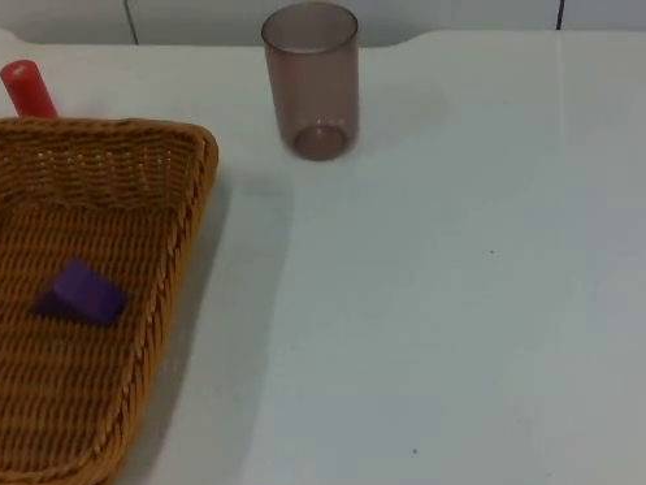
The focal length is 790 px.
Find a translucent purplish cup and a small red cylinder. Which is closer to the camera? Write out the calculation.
Translucent purplish cup: at (312, 78), depth ≈ 55.8 cm
Small red cylinder: at (29, 89), depth ≈ 62.3 cm
Comparison: 55.8 < 62.3
Answer: translucent purplish cup
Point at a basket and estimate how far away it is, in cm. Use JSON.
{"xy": [169, 299], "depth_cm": 45.7}
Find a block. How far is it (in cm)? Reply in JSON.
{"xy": [78, 293], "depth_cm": 49.4}
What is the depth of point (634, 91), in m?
0.662
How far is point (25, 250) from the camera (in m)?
0.560
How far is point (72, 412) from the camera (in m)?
0.466
